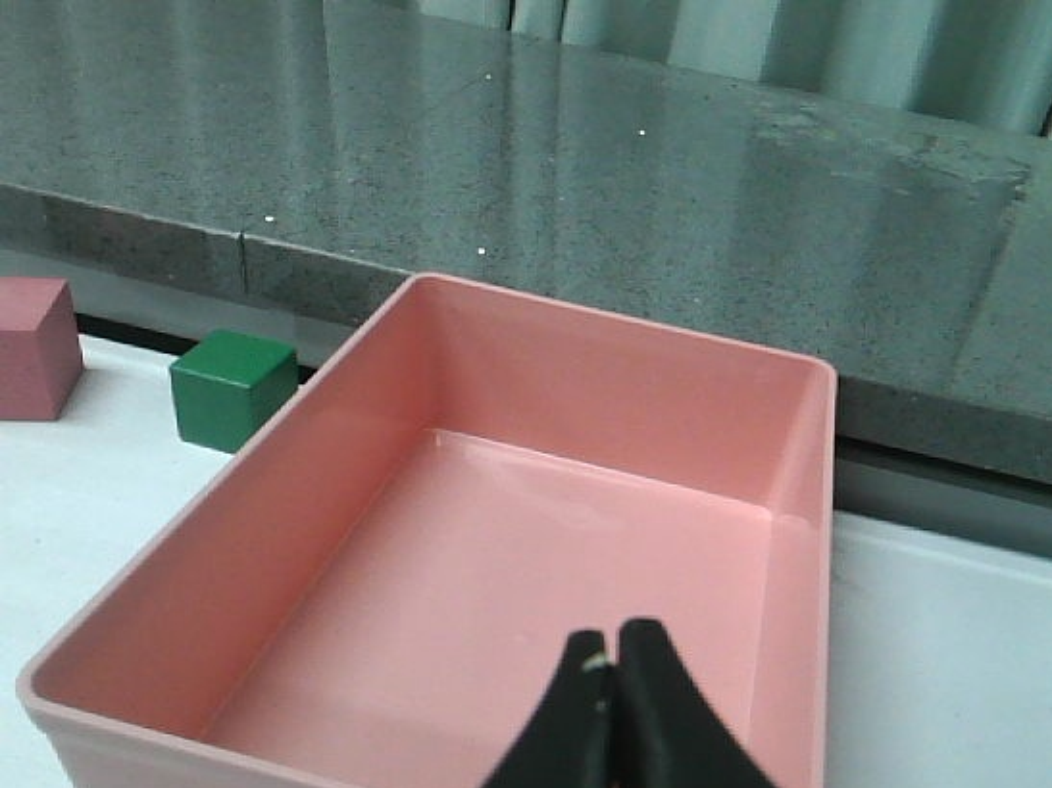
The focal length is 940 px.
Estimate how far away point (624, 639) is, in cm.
11.1
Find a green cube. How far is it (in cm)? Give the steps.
Pixel: (233, 379)
Edge pixels: (179, 432), (270, 341)
Span in pixels = sqrt((270 - 179)^2 + (432 - 341)^2) = 129 px
True span: about 7.2 cm
Depth = focal length * true span / span in pixels = 940 * 7.2 / 129 = 52.5 cm
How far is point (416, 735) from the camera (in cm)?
39.2
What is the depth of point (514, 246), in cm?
59.8
